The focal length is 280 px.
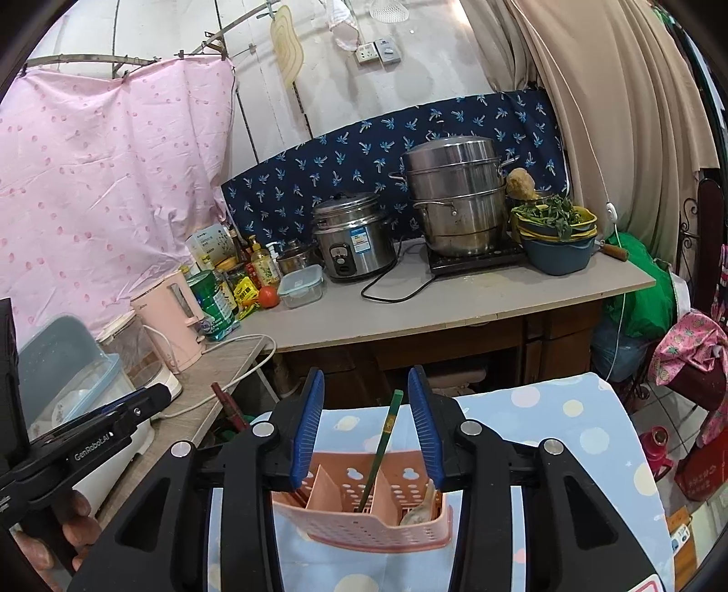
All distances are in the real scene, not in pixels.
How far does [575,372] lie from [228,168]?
168.2 cm

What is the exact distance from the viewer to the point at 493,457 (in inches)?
2.49

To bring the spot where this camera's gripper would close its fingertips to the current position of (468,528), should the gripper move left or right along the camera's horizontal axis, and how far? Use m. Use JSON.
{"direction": "right", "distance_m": 0.021}

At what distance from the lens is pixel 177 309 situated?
25.48 inches

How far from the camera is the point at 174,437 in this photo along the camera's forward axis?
0.414 meters

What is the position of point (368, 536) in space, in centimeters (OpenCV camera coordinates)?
(0.2, 23.1, 21.3)

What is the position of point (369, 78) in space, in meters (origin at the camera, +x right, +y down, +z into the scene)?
(0.013, -0.949, 0.893)

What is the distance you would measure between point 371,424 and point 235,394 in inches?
18.78

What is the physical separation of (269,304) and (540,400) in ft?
2.760

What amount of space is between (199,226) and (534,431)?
4.251 feet

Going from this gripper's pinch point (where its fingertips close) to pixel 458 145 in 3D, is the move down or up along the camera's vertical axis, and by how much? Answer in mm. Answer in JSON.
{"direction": "up", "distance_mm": 438}

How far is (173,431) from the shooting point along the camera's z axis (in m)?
0.431

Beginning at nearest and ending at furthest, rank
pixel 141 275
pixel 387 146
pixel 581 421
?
pixel 581 421 → pixel 141 275 → pixel 387 146

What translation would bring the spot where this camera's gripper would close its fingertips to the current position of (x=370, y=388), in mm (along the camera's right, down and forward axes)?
(12, 230, 762)

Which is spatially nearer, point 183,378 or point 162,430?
point 162,430

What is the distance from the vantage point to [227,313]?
0.838 meters

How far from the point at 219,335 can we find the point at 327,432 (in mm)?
546

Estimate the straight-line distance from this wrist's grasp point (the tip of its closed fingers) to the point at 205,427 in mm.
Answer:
483

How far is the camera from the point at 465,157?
1.992 ft

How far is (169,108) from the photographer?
0.691 m

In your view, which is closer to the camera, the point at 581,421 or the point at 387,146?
the point at 581,421

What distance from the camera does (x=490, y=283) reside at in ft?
2.218

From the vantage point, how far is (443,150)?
61.4 centimetres

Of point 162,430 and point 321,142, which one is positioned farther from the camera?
point 321,142

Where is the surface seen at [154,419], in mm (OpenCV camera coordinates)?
(-467, 249, 454)

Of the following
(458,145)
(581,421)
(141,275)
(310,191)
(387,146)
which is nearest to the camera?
(581,421)

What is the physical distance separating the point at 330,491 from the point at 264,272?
0.927m
